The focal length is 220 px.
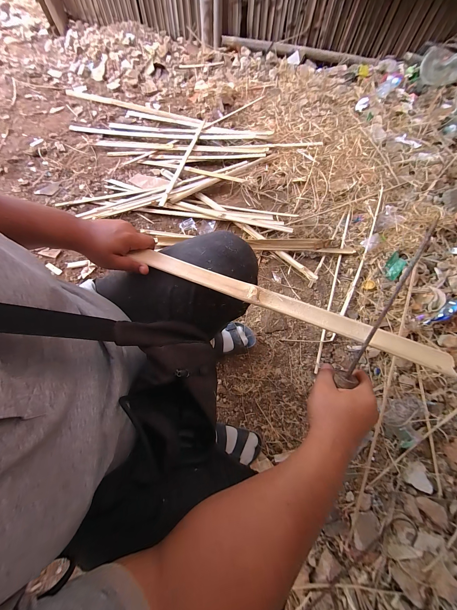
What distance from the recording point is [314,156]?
3.389 ft

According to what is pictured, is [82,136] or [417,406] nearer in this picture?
[417,406]

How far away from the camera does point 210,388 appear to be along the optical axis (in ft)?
1.13

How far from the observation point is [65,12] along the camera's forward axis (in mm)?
1511

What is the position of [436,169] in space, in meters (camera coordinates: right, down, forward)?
(0.951, -0.620, 1.020)

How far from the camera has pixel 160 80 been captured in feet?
4.33

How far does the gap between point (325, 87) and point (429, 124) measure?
59.4 centimetres

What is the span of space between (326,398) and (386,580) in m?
0.69

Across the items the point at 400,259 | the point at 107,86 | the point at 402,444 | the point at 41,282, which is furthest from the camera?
the point at 107,86

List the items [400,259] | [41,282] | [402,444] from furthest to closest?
[400,259], [402,444], [41,282]

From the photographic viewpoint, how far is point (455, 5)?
1.18 meters

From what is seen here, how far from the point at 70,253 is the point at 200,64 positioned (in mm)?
1400

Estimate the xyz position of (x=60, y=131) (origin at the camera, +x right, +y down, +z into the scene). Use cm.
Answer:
(-87.1, -89.8, 114.3)

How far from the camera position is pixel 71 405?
0.23 meters

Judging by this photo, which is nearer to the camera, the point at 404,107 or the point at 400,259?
the point at 400,259

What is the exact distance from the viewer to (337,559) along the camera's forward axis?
569mm

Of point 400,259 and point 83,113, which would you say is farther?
point 83,113

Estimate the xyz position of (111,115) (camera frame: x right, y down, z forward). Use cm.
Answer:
(-64.6, -104.4, 122.1)

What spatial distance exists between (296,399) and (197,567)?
1.929ft

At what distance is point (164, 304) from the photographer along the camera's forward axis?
379 mm

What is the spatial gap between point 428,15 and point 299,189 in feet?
4.26

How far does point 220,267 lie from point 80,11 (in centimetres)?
238.1

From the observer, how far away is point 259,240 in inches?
34.70
